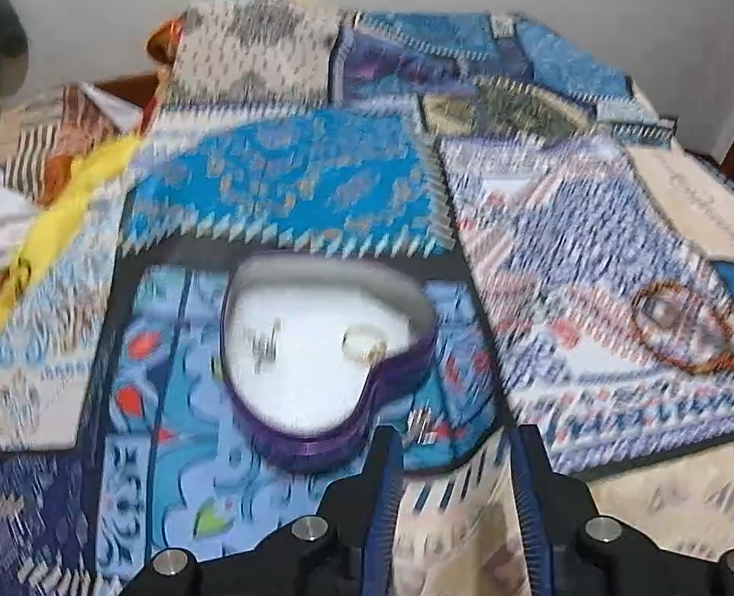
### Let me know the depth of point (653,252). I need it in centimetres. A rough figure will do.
Maybe 24 centimeters.

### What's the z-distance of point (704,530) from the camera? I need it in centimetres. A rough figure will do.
Looks like 12 centimeters.

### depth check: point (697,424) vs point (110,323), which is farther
It would be point (110,323).

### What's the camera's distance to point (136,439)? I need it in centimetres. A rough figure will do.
I'd say 19 centimeters.

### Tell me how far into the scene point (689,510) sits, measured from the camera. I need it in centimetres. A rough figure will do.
I'd say 12 centimeters.

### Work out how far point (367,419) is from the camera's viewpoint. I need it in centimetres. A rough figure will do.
I'd say 18 centimeters.

